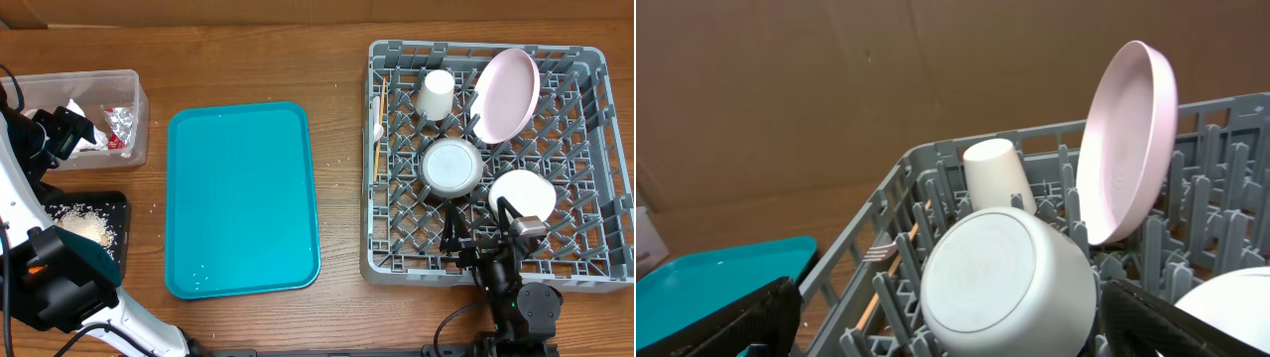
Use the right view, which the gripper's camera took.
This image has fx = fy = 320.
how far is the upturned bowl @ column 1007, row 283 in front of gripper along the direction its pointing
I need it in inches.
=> 2.7 in.
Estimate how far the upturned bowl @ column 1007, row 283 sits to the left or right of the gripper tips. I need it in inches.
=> 1.3 in right.
